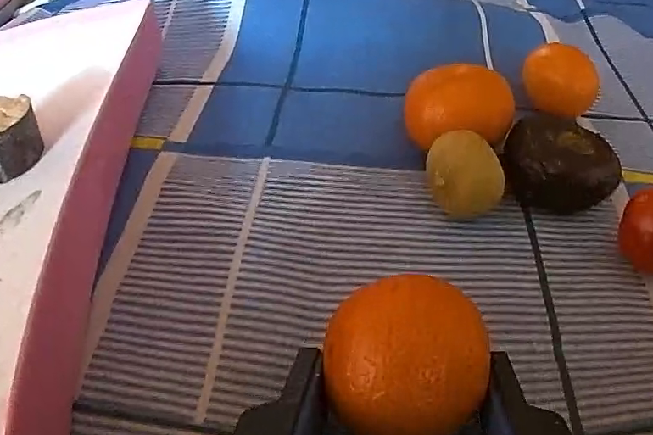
If the dark brown round fruit near x=562, y=165 tows the large orange near x=407, y=363 behind it, which way is the pair heading in the image, right or left?
(A) right (B) left
A
Were the photo printed and hung upside down on a wall, which of the large orange near x=407, y=363 or the dark brown round fruit near x=562, y=165 would be seen nearer the ceiling?
(A) the dark brown round fruit (B) the large orange
B
If the camera panned left, would the kiwi's distance from the centre of the view grow?
(A) yes (B) no
A
Of left or right, which half of the picture contains the kiwi?
(A) right (B) left
A
